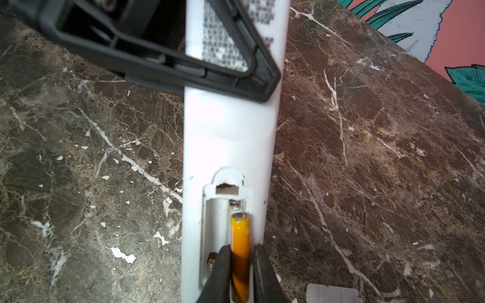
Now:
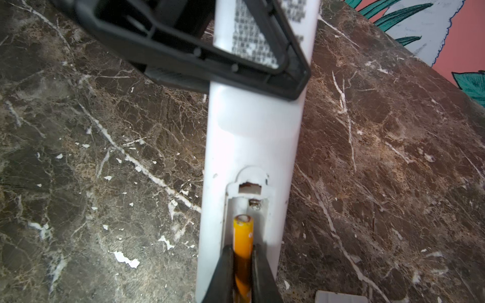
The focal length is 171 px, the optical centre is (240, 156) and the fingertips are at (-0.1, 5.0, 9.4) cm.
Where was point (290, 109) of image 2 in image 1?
[263, 111]
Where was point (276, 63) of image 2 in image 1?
[246, 66]
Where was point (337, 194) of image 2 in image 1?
[328, 189]
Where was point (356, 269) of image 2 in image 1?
[347, 263]
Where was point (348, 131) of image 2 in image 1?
[340, 127]
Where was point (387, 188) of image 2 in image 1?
[378, 183]
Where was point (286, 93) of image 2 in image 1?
[255, 96]
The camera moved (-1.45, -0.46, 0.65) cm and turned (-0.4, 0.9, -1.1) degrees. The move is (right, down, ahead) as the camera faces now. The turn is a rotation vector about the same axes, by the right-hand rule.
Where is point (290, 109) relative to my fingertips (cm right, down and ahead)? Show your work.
In image 1: (263, 111)
Lens distortion: small
Corrected for the turn = (263, 111) rotated by (0.4, -0.9, 1.1) degrees = (261, 110)
Shift in x = 261 - 290 = -29 px
Pixels from centre = 261 - 240 = 21 px
Depth = (focal length · move right - pixels from centre · move ahead) / shift = (171 · (-1.45) - 21 · 0.65) / (-29) = (-247.95 - 13.65) / (-29) = -261.6 / (-29) = 9.0 cm
Right of the camera ≈ 2.7 cm
Down from the camera ≈ -2.3 cm
Offset = (right, down, depth) - fingertips = (2.7, -2.3, 9.0) - (-0.1, 5.0, 9.4) = (2.8, -7.3, -0.4) cm
Would the fingertips close on that exact spot? no
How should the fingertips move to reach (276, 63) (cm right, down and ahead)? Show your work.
In image 1: (246, 66)
Lens distortion: small
Corrected for the turn = (246, 66) rotated by (0.4, -0.9, 1.1) degrees = (245, 65)
Shift in x = 245 - 276 = -31 px
Pixels from centre = 245 - 240 = 5 px
Depth = (focal length · move right - pixels from centre · move ahead) / shift = (171 · (-1.45) - 5 · 0.65) / (-31) = (-247.95 - 3.25) / (-31) = -251.2 / (-31) = 8.1 cm
Right of the camera ≈ 1.7 cm
Down from the camera ≈ -4.2 cm
Offset = (right, down, depth) - fingertips = (1.7, -4.2, 8.1) - (-0.1, 5.0, 9.4) = (1.8, -9.2, -1.3) cm
Would the fingertips close on that exact spot? no
